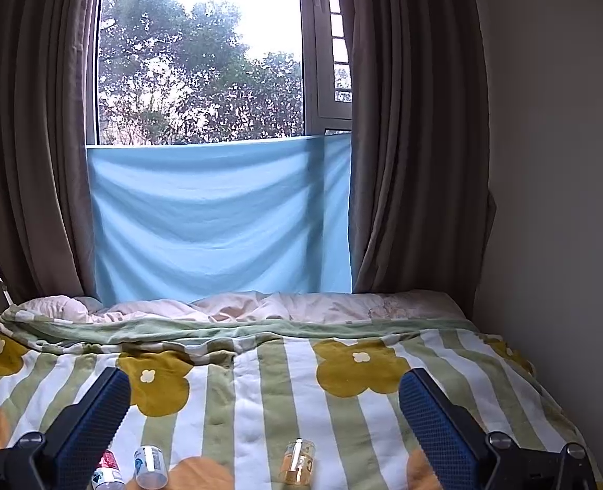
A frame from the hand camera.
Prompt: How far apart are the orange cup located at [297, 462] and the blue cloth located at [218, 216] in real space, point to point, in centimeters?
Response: 92.4 cm

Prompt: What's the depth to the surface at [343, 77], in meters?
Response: 1.052 m

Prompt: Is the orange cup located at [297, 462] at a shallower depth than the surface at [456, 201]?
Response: Yes

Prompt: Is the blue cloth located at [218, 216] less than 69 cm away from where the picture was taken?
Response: No

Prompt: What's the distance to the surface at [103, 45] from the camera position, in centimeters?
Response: 91.9 cm

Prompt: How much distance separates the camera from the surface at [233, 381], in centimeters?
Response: 69.8 cm

